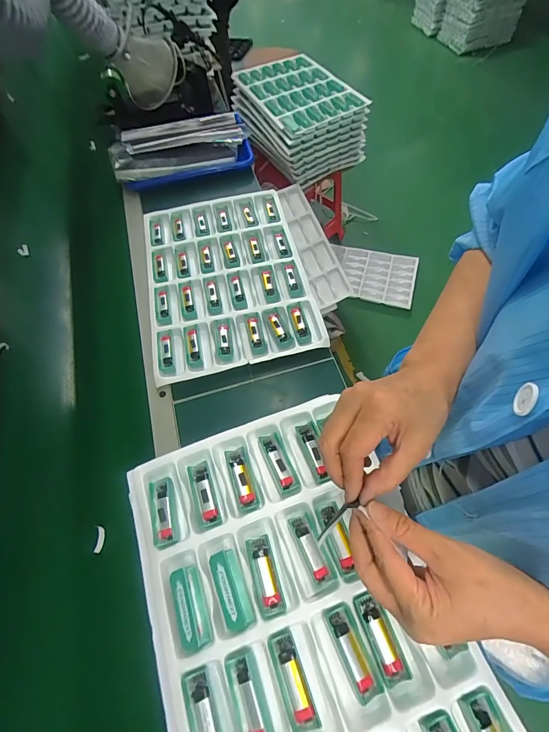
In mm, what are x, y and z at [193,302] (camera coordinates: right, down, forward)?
(-158, -124, 715)

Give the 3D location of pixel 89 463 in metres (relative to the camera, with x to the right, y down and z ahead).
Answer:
(-0.469, 0.247, 0.927)

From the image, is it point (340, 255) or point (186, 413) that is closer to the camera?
point (186, 413)

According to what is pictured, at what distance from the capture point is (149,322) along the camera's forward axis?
2.243ft

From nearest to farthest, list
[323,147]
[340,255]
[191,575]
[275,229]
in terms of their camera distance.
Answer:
[191,575] → [275,229] → [323,147] → [340,255]

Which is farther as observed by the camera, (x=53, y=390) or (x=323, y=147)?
(x=323, y=147)

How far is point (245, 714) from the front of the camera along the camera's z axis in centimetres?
36.6

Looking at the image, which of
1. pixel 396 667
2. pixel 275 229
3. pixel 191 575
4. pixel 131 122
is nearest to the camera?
pixel 396 667

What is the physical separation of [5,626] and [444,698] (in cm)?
82.9

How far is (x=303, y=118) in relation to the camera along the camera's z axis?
1148 millimetres

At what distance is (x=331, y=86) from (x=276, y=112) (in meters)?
0.219

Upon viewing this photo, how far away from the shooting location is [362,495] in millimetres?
282

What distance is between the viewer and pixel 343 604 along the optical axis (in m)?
0.402

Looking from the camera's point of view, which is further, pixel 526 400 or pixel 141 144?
pixel 141 144

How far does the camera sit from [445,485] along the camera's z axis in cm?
36.0

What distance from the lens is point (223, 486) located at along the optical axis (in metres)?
0.479

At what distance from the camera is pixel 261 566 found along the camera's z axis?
1.406 ft

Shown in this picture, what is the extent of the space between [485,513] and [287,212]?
1.176 metres

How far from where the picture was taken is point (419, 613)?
23.8 cm

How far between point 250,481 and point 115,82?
105.2 centimetres

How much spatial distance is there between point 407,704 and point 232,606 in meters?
0.196

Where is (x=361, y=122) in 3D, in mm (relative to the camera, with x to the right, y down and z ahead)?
(292, -819, 1228)

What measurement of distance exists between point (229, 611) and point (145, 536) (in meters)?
0.138
